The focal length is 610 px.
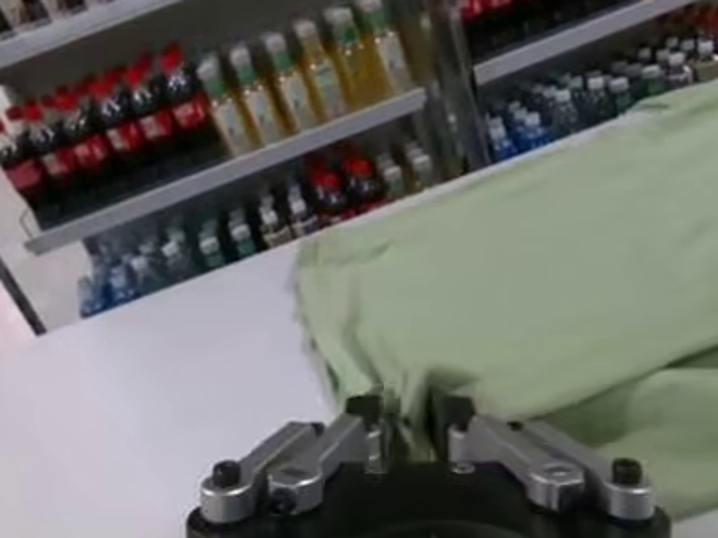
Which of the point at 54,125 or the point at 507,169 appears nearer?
the point at 507,169

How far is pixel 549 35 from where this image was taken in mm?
1257

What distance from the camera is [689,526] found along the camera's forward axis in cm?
18.7

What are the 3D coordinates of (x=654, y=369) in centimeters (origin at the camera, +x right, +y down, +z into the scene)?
(11.9, 4.0, 24.1)

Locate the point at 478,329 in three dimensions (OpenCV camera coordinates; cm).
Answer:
(6.1, 3.1, 30.8)

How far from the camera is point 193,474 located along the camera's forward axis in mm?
290

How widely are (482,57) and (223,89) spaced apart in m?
0.540

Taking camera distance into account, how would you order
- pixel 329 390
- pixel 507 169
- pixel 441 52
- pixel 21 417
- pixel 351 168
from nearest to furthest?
pixel 329 390 < pixel 21 417 < pixel 507 169 < pixel 441 52 < pixel 351 168

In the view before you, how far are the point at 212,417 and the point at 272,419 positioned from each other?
4.1 cm

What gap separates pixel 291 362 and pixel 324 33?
42.97 inches

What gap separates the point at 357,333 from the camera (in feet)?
1.120

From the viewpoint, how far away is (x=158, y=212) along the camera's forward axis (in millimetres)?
1487

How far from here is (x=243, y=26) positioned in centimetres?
146.1

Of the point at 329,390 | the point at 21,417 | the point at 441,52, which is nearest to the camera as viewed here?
the point at 329,390

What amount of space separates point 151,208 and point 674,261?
112.7 cm

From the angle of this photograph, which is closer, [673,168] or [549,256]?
[549,256]

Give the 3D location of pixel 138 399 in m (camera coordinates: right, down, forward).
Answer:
(-0.133, 0.079, 0.368)

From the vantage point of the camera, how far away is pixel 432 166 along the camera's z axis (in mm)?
1333

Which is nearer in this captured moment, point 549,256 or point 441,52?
point 549,256

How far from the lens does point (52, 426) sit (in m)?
0.374

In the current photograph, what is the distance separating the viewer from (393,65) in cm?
124.5

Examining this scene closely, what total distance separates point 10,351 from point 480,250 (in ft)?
1.299

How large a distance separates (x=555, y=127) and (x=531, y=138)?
2.40 inches
